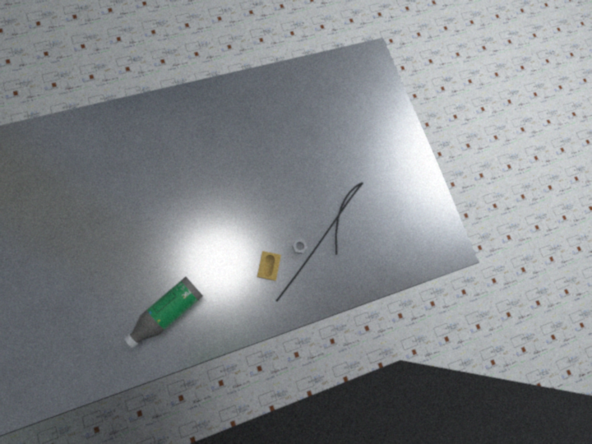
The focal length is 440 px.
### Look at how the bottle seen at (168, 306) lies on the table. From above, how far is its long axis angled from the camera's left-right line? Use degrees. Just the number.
43

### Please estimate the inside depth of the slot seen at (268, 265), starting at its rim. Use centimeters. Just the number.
0.9

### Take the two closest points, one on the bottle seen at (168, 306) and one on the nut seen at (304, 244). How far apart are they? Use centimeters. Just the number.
24.1

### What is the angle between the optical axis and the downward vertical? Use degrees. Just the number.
16

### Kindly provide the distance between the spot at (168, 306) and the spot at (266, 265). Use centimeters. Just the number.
24.6

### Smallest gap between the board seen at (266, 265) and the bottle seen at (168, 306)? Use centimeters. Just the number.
13.2

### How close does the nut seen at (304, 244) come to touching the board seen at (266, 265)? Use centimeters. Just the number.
3.4

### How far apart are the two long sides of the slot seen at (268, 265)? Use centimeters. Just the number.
2.4

